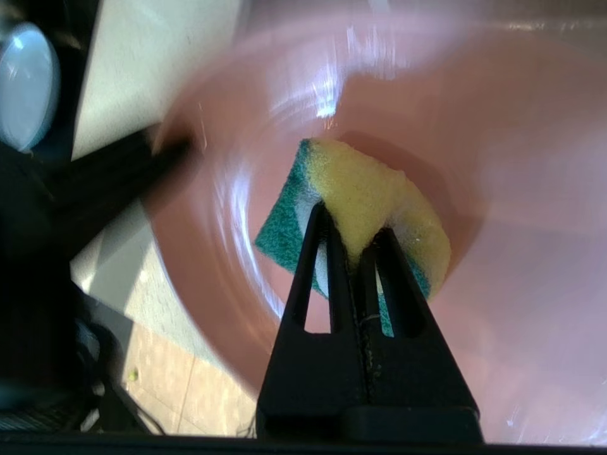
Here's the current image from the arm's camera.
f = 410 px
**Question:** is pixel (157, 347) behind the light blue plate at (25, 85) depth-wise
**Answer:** yes

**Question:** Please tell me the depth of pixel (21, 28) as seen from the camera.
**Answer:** 27 inches

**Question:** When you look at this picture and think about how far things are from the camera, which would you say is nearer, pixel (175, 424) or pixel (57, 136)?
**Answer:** pixel (57, 136)

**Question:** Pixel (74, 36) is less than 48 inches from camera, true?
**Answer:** yes

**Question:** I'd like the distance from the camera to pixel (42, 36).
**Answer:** 25 inches

